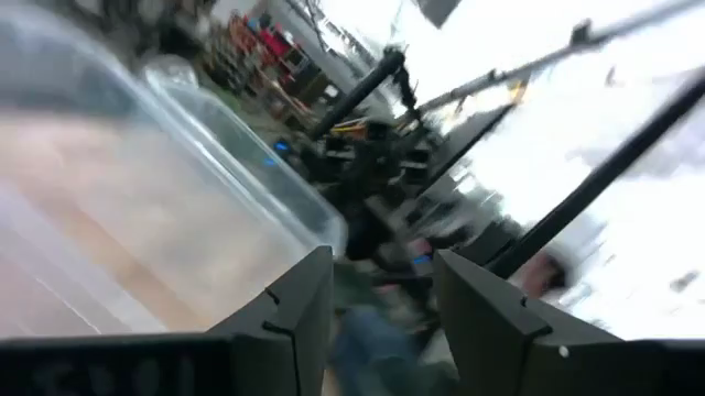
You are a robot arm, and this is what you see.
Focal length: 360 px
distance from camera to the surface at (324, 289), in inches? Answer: 3.2 in.
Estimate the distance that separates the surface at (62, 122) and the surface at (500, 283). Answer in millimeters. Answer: 420 mm.
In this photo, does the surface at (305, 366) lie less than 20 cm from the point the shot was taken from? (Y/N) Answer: Y.
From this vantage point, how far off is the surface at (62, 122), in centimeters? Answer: 34.1 cm.
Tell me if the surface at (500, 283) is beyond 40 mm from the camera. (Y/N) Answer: Y.
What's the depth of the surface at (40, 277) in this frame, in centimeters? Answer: 10.9 cm.
